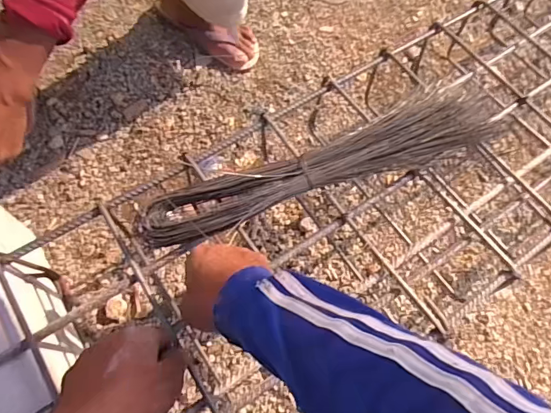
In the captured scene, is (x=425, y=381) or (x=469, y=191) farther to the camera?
(x=469, y=191)

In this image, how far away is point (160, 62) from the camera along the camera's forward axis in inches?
33.65

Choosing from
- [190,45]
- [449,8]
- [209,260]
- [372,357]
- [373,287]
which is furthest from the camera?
[449,8]

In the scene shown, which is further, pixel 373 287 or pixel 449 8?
pixel 449 8

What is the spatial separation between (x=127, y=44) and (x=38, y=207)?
385 millimetres

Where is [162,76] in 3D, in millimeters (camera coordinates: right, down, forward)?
(-224, -259, 841)

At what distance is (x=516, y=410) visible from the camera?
0.203 meters

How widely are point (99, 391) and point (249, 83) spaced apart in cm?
67.6

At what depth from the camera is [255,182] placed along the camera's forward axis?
19.39 inches

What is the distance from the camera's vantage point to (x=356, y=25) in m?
0.960

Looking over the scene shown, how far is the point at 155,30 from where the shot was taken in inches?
35.22

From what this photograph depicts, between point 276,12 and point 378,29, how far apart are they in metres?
0.233

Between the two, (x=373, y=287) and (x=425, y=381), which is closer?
(x=425, y=381)

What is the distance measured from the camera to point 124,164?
75.4 cm

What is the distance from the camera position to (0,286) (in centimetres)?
43.4

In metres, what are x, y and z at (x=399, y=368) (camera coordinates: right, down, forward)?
(0.069, 0.090, 0.239)

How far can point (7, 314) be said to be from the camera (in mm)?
426

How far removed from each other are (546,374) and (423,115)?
44.6 cm

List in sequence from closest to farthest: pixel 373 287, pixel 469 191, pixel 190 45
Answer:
pixel 373 287, pixel 469 191, pixel 190 45

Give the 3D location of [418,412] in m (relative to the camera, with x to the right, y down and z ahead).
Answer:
(0.075, 0.109, 0.228)

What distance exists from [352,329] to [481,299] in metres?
0.520

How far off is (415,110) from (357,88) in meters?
0.355

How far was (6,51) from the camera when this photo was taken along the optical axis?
1.572 ft
